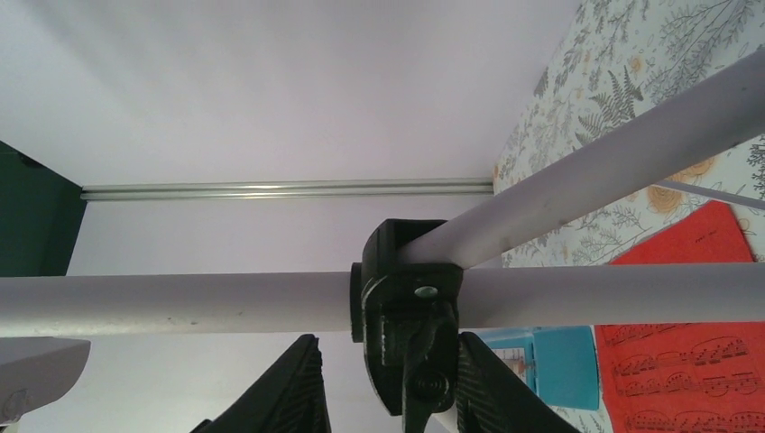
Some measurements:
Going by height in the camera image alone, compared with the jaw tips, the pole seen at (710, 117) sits higher.
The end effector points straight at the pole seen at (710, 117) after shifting 55 millimeters to the right and 59 millimeters up.
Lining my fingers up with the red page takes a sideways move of 230 millimeters to the right.
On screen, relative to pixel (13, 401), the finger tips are higher.
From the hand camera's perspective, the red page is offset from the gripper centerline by 166 millimeters down.
